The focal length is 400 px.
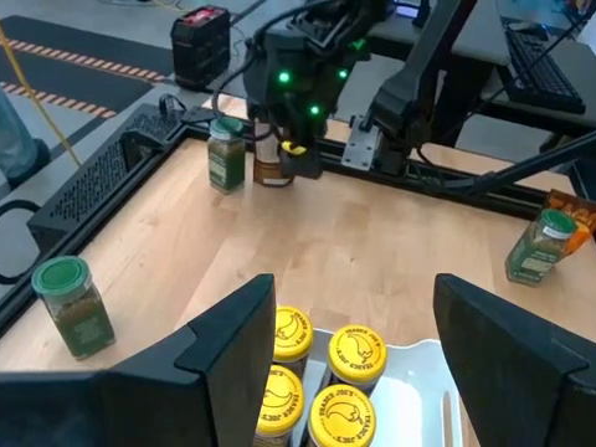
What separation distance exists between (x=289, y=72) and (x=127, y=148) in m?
0.357

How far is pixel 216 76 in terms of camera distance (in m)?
2.724

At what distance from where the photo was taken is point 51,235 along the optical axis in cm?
91.2

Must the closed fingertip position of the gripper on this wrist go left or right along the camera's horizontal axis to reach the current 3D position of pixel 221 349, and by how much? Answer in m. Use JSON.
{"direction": "left", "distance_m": 0.028}

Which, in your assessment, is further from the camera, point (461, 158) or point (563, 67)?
point (563, 67)

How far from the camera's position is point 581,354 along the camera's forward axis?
6.1cm

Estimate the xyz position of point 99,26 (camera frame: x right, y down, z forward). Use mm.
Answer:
(-1519, -1512, 3150)

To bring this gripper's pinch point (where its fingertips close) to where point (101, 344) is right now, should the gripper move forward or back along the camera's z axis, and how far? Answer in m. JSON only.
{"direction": "forward", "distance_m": 0.306}

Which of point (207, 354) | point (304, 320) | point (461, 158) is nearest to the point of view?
point (207, 354)

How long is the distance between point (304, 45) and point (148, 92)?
234.2 centimetres

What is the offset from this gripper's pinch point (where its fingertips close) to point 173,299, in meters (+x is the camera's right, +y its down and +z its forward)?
(-0.161, 0.070, 0.369)

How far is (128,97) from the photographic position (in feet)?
7.964

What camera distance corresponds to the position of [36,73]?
2526 mm

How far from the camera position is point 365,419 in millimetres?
287

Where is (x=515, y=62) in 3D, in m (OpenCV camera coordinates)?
(0.520, -0.384, 0.933)

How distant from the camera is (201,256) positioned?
1.745 ft

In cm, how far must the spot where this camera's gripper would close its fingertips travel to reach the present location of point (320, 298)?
39.8

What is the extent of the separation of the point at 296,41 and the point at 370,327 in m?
0.333

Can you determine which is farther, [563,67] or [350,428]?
[563,67]

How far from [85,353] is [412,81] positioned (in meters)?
0.540

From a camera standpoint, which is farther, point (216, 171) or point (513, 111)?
point (513, 111)

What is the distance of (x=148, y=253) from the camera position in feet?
1.719

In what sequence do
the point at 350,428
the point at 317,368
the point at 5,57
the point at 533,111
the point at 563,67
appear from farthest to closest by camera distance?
the point at 5,57 → the point at 563,67 → the point at 533,111 → the point at 317,368 → the point at 350,428

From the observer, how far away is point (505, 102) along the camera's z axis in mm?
859

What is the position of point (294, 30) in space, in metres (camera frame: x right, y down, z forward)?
(-0.003, -0.212, 0.442)

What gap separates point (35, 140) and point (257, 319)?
7.084ft

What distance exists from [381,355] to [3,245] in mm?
1576
